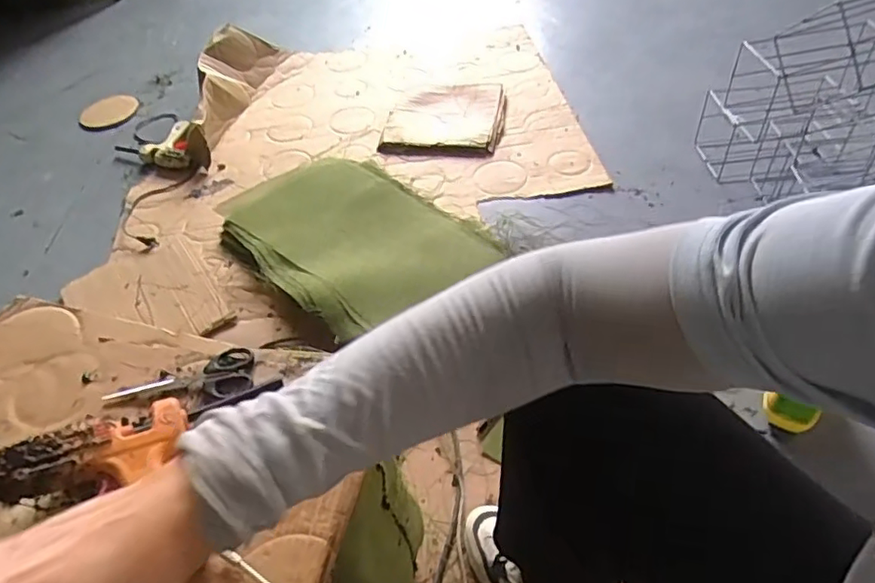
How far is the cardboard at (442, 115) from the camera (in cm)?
151.2
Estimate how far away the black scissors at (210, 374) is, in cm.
62.8
